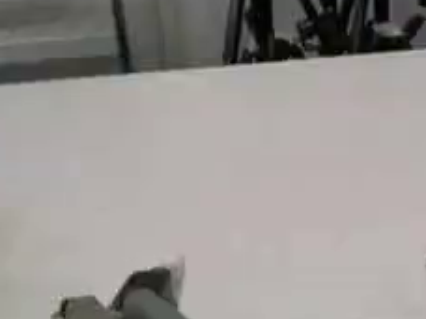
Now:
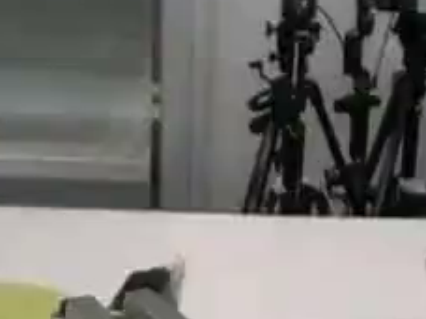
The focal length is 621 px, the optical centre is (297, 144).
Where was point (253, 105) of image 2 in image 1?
out of view
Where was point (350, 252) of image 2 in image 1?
[318, 93]
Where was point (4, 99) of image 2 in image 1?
out of view
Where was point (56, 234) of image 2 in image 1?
[25, 108]
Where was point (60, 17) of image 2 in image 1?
out of view
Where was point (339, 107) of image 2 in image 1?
out of view
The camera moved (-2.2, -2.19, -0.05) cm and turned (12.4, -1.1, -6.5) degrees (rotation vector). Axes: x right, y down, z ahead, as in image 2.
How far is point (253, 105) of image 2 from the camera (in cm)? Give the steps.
Same point in image 1: out of view, so can't triangulate
Depth by eye ≈ 145.6 cm
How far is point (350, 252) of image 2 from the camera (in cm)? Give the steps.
Same point in image 1: (318, 93)
Lens distortion: small
Without the rotation = (318, 93) rotated by (-12.4, 1.1, 6.5) degrees = (328, 231)
Parallax in x = 328 - 350 = -22 px
Pixels from centre = 328 - 297 = 31 px
Depth = (focal length * move right - pixels from centre * move ahead) / parallax = (621 * (-2.2) - 31 * (-0.05)) / (-22) = (-1366.2 - (-1.55)) / (-22) = -1364.65 / (-22) = 62.0 cm
